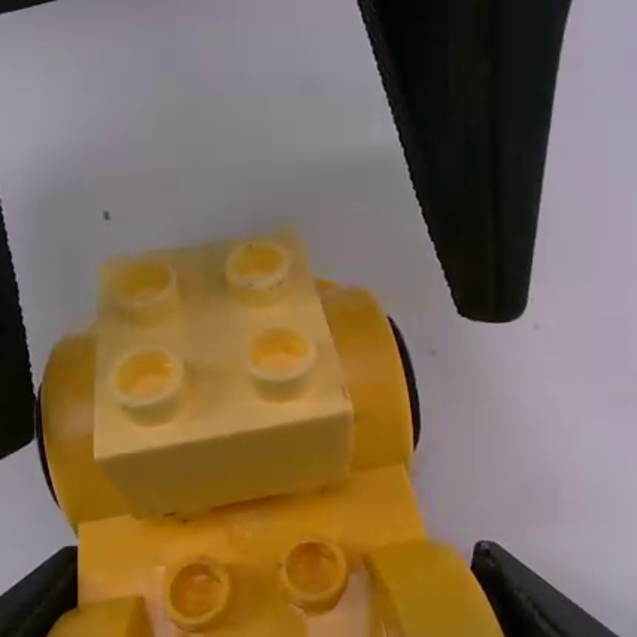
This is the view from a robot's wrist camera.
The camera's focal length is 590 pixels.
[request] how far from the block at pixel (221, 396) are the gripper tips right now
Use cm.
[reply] 3.7 cm.
